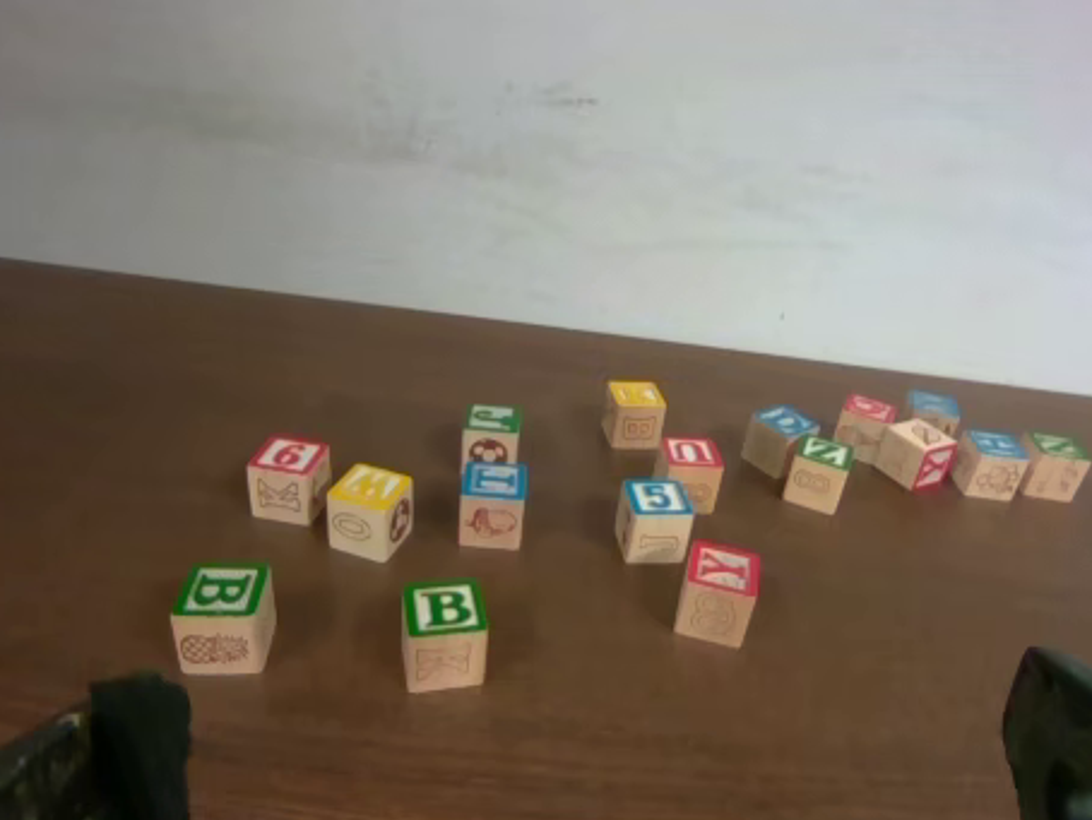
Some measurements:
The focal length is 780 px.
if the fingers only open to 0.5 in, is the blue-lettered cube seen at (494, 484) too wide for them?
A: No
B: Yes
B
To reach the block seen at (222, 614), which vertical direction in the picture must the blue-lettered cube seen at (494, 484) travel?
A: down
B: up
A
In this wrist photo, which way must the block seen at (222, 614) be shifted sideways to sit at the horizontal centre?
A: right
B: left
A
